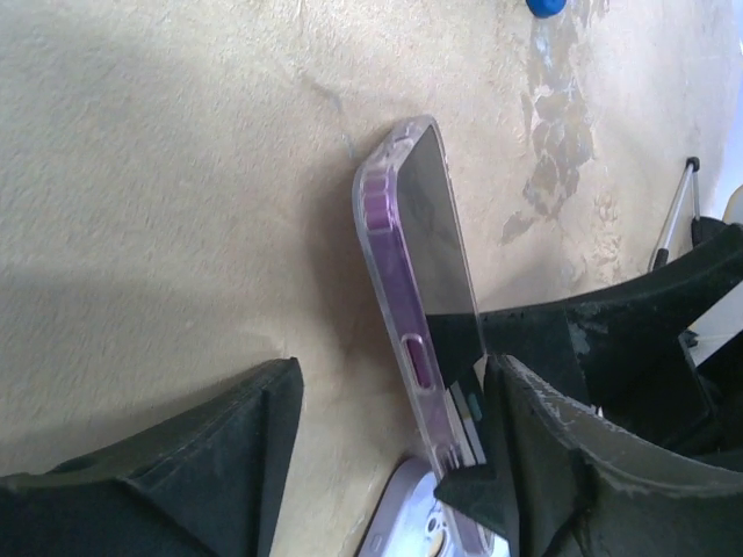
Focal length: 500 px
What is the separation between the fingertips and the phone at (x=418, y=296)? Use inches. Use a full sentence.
Distance from the claw tips to the phone at (x=418, y=296) is estimated at 1.1 inches.
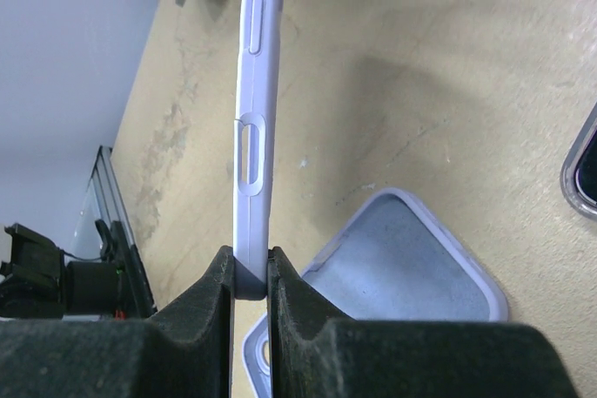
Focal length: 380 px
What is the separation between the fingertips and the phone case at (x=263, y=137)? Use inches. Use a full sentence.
Distance from the claw tips to the phone case at (x=263, y=137) is estimated at 1.9 inches.
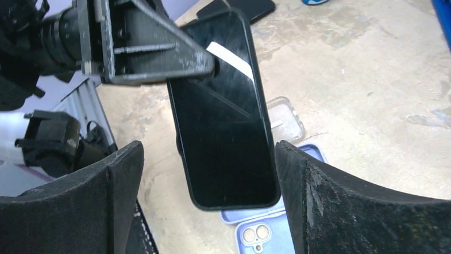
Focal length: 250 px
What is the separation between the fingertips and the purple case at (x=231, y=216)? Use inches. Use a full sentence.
Distance from the claw tips to the purple case at (x=231, y=216) is estimated at 8.5 inches.
